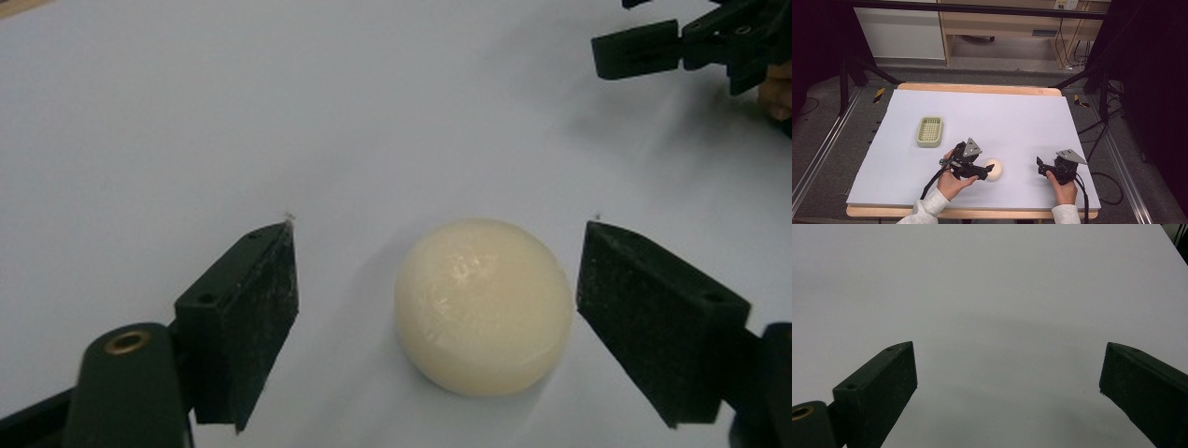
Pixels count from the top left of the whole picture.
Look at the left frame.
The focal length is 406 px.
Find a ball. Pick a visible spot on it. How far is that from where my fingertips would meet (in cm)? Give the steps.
Where the fingertips would meet: pixel (433, 247), depth ≈ 11.2 cm
Ball: pixel (484, 303), depth ≈ 14.0 cm
Forward = object depth - fingertip depth = 14.0 - 11.2 = 2.8 cm
Right of the fingertips ≈ 2.1 cm
Down from the fingertips ≈ 2.1 cm
Distance = √(forward² + right² + down²) = √(2.8² + 2.1² + 2.1²) = 4.1 cm
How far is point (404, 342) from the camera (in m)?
0.15
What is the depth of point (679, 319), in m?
0.07
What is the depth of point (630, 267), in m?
0.08
